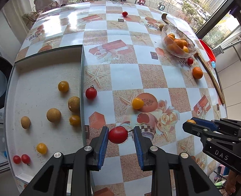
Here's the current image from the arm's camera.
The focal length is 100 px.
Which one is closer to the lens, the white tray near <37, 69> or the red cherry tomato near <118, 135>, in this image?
The red cherry tomato is the nearer one.

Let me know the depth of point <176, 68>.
About 249 mm from the camera.

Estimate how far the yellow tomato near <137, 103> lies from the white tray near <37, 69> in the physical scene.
About 250 mm, straight-line.

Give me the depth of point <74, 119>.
About 155 mm.

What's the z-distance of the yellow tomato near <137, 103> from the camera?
The yellow tomato near <137, 103> sits about 185 mm away.

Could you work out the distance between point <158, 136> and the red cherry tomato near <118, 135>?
Roughly 122 mm.

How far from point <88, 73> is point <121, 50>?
~100 mm

